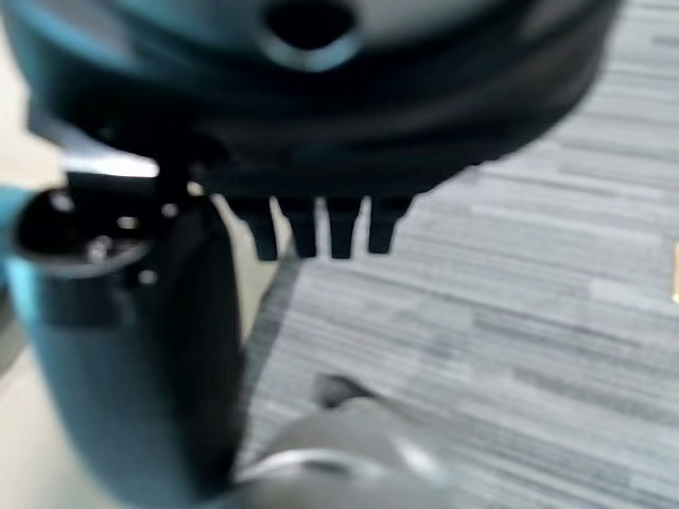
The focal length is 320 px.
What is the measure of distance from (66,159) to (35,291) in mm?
27

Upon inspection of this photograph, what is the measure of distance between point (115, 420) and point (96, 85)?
8.0 centimetres

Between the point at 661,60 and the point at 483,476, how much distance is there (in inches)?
37.31

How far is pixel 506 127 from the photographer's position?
6.5 centimetres

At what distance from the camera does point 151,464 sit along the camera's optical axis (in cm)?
9.8

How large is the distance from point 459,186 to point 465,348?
0.341 metres

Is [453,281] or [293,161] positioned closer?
[293,161]

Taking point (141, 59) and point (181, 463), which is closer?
point (141, 59)

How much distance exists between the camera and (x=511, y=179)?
0.676 metres

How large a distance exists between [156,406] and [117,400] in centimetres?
1.0

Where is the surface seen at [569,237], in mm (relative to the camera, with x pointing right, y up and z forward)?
(445, 55, 620)

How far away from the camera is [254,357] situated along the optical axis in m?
0.675

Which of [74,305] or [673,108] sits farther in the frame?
[673,108]

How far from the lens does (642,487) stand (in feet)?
1.603

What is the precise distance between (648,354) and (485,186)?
0.410 metres

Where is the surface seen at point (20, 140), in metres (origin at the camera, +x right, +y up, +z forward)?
(-0.398, 0.157, 0.397)

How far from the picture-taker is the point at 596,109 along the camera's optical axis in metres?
0.687

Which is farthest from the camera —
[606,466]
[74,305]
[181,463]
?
[606,466]

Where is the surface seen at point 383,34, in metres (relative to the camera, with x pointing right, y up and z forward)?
(0.007, 0.035, 0.049)

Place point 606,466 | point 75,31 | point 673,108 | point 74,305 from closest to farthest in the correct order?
1. point 75,31
2. point 74,305
3. point 606,466
4. point 673,108

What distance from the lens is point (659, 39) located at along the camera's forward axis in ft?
2.319

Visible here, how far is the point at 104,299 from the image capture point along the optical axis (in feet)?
0.221

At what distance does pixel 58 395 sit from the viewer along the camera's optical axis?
76 mm
